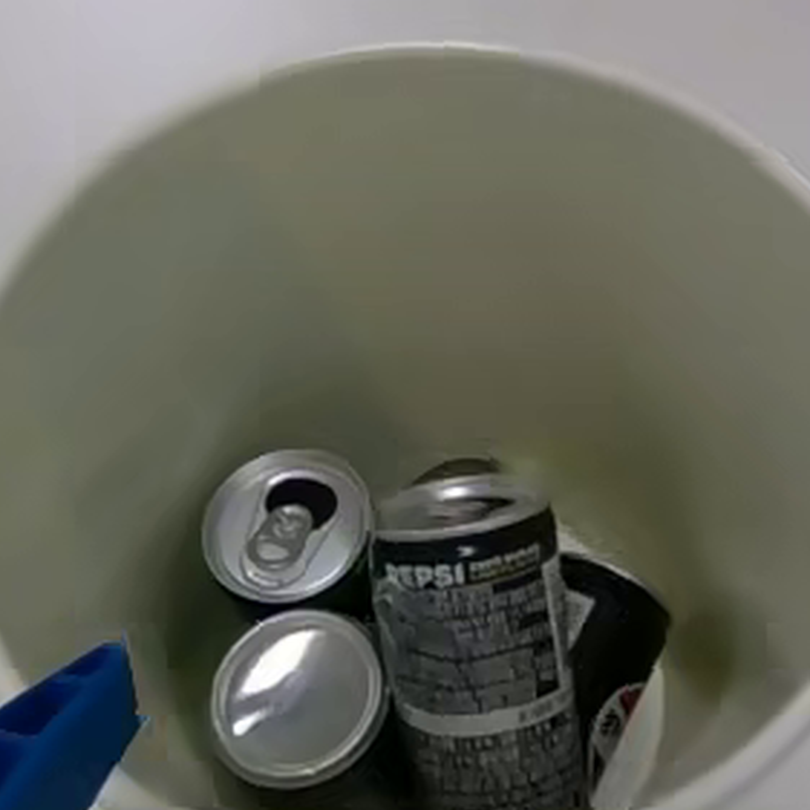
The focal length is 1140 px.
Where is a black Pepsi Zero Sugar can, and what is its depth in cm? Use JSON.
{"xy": [468, 598], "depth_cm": 28.5}
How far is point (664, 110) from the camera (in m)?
0.292
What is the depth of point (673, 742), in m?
0.420
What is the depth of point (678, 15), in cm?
65.3
